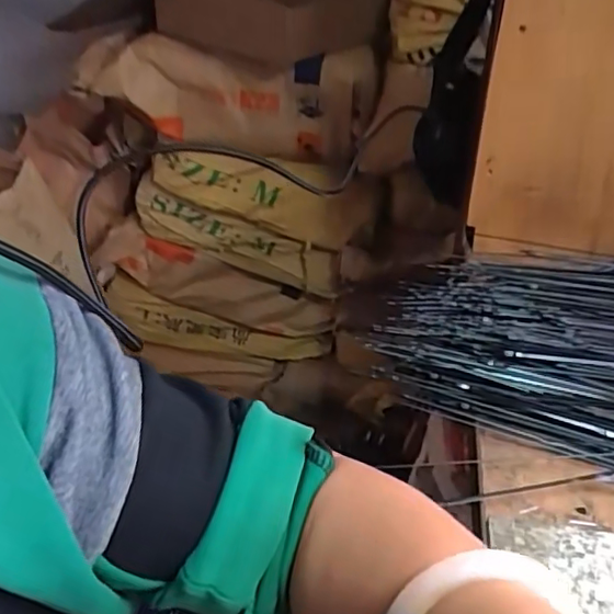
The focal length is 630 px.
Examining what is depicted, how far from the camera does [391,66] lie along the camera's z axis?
111.9 cm

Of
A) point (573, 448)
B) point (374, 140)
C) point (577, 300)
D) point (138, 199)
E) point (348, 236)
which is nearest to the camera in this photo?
point (573, 448)

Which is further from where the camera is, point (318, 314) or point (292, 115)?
point (318, 314)

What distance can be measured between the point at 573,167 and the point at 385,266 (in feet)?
1.903

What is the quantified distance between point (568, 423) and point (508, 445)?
1.93 inches

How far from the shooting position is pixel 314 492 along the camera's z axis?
277 mm

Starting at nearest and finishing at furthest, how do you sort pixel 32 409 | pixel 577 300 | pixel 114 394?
1. pixel 32 409
2. pixel 114 394
3. pixel 577 300

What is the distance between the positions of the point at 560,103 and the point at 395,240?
2.486 ft

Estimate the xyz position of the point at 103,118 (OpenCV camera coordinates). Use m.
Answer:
(-0.476, -0.440, 1.484)

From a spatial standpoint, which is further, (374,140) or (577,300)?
(374,140)

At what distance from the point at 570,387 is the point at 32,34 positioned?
1.631 metres

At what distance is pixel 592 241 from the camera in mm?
729

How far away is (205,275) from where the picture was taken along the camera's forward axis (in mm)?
1488

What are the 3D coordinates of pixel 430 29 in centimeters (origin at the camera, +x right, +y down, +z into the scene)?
(21.2, -47.8, 109.0)

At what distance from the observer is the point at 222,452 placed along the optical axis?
0.280m

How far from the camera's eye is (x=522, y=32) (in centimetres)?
56.9

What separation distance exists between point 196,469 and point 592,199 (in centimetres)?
56.2

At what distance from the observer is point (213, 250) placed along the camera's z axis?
4.608ft

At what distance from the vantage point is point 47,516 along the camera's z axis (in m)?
0.223

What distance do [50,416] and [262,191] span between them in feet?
3.479

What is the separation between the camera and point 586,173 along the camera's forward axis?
25.24 inches

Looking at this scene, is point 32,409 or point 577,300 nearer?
point 32,409

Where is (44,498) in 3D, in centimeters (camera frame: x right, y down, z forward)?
(-9.2, 6.7, 22.1)
